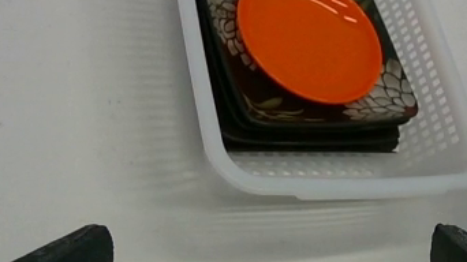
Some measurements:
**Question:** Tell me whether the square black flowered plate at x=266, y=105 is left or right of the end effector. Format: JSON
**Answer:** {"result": "left"}

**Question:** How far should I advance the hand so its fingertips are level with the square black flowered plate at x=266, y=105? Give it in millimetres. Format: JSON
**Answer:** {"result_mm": 251}

